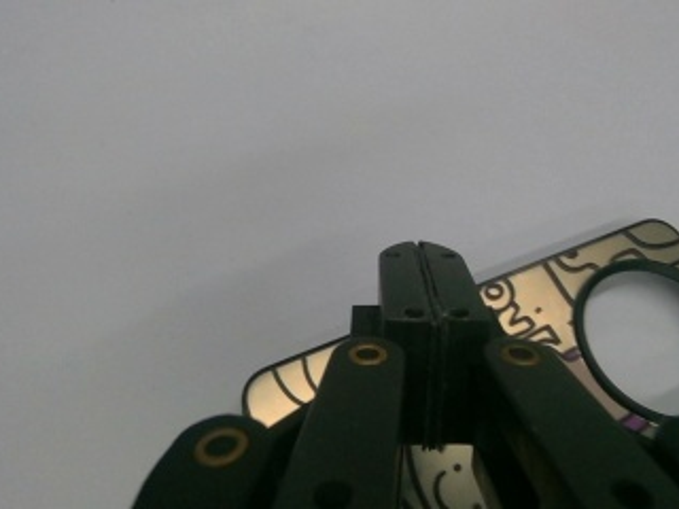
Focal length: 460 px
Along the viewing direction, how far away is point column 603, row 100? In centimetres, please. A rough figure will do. 20 cm
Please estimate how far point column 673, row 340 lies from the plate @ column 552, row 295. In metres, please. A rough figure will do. 0.04 m
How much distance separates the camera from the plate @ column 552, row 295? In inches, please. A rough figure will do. 6 in
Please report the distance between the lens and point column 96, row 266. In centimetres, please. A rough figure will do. 17 cm
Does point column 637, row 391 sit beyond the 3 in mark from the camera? Yes
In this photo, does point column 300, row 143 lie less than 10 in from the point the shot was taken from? Yes
